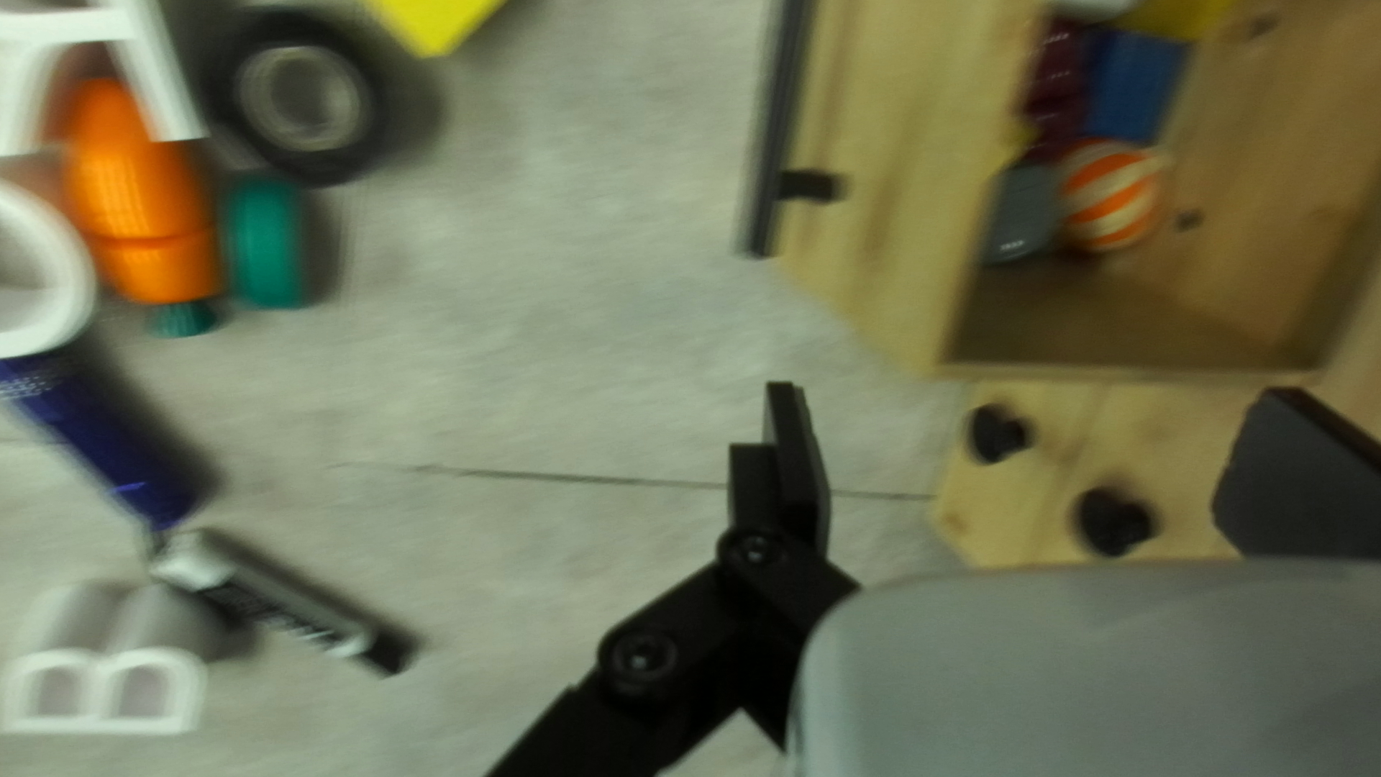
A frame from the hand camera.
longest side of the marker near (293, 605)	0.125m
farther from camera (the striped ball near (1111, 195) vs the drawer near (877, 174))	The striped ball
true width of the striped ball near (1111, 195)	0.044m
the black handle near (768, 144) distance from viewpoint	0.252m
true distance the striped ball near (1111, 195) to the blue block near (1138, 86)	0.046m
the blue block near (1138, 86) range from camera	0.324m
